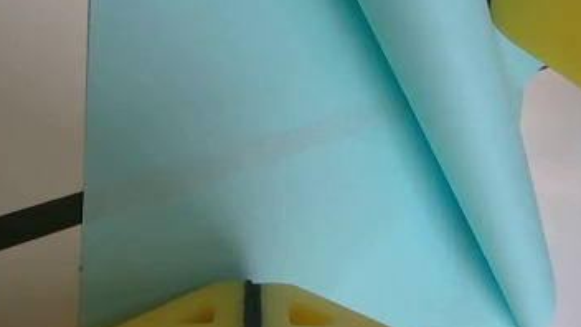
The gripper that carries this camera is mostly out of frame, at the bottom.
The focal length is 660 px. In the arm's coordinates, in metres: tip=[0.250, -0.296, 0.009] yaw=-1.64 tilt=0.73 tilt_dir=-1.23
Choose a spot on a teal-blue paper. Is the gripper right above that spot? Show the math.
Teal-blue paper: at (306, 83)
Spot straight below the gripper: (240, 308)
Offset right in the image ≈ 0.012 m
Offset up in the image ≈ 0.032 m
Image right, in the arm's axes = (cos(yaw), sin(yaw)) = (cos(-1.64), sin(-1.64)) = (-0.069, -0.998)
Image up, in the arm's axes = (-sin(yaw), cos(yaw)) = (0.998, -0.069)
Move = offset right × image right + offset up × image up = 0.012 × (-0.069, -0.998) + 0.032 × (0.998, -0.069) = (0.031, -0.014) m
New position = tip + move = (0.250, -0.296) + (0.031, -0.014) = (0.281, -0.310) m
Length of the move = √(0.031² + (-0.014)²) = 0.034 m
Lined up (within 0.02 m)? 0.034 ≥ 0.02, so no
